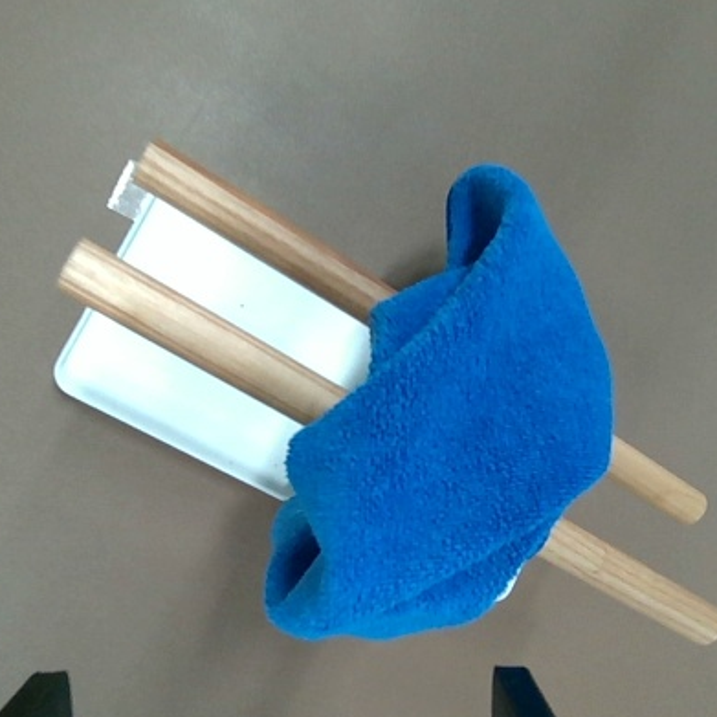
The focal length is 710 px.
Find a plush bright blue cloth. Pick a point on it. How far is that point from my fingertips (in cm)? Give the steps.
Where the fingertips would meet: pixel (285, 683), depth: about 16.4 cm
Plush bright blue cloth: pixel (437, 479), depth: about 17.7 cm
Forward = object depth - fingertip depth = 17.7 - 16.4 = 1.3 cm
Right of the fingertips: about 3.7 cm
Down from the fingertips: about -4.6 cm
Distance = sqrt(forward^2 + right^2 + down^2) = sqrt(1.3^2 + 3.7^2 + (-4.6)^2) = 6.0 cm
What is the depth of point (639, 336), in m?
0.38
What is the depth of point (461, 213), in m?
0.24
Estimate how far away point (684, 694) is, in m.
0.40
